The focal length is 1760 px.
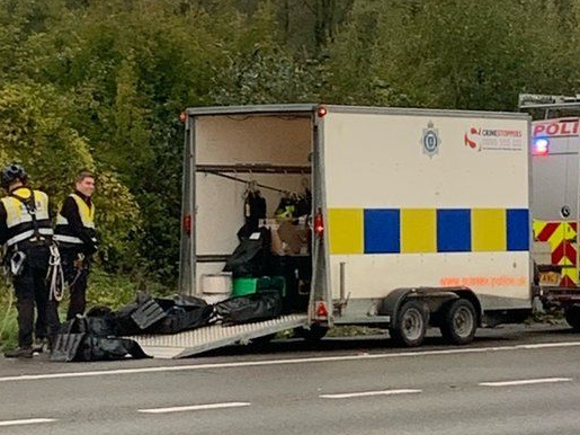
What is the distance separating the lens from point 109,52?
1233 inches

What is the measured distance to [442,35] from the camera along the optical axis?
29.7 meters

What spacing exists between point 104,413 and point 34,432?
111 centimetres

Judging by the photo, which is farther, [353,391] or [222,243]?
[222,243]

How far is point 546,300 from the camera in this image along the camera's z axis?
2129cm

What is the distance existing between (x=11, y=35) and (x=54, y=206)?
6976mm

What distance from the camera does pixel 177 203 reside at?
28838mm

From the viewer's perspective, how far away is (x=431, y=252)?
1840 cm

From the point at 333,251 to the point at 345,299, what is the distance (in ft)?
1.66

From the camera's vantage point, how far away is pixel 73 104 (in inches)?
1105

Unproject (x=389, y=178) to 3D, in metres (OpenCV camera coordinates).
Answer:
(1.01, -0.39, 17.90)

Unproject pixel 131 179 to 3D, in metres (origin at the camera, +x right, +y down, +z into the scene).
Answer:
(-2.56, -0.61, 28.54)

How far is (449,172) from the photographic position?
18.5 m

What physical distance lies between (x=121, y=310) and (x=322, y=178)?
238 centimetres

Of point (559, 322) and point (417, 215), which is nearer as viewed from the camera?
point (417, 215)

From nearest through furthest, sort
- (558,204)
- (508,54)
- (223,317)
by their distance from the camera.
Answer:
1. (223,317)
2. (558,204)
3. (508,54)

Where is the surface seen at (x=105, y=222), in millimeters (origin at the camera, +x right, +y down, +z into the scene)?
(-2763, 76, 26436)

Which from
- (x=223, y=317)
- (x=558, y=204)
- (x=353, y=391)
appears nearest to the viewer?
(x=353, y=391)

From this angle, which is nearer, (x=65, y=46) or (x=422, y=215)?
(x=422, y=215)

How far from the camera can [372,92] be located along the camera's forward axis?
29.4m

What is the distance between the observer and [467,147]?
18697 mm

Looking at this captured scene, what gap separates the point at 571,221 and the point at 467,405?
840 cm

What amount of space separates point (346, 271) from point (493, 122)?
2.64m
